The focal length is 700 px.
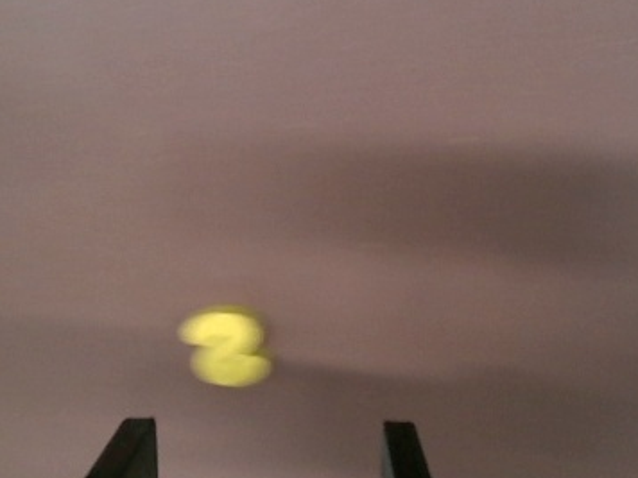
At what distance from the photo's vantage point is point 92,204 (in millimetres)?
212

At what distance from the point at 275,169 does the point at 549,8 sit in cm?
8.9

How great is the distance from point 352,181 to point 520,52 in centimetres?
6.0

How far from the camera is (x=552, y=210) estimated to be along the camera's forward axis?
204mm

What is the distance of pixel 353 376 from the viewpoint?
8.76 inches

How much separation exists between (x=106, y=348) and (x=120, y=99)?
0.080 m

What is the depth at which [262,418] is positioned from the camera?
0.229 metres

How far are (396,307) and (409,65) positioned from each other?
0.073 metres

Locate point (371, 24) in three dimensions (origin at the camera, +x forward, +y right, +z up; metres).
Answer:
(0.192, 0.015, 0.061)

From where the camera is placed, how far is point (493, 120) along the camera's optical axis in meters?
0.197

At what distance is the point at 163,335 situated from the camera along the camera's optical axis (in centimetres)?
22.3

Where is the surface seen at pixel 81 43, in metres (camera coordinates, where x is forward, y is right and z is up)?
(0.199, -0.069, 0.057)

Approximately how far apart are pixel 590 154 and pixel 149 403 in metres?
0.158

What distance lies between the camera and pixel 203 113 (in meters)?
0.202

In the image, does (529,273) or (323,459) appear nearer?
(529,273)

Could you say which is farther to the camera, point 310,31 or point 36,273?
point 36,273

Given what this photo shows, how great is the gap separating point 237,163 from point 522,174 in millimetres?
84

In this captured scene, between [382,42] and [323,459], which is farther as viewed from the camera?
[323,459]

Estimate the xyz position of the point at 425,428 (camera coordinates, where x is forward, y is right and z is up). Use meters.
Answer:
(0.226, 0.034, -0.061)

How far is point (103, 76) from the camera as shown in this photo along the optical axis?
20.1 centimetres

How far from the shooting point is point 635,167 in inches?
7.82
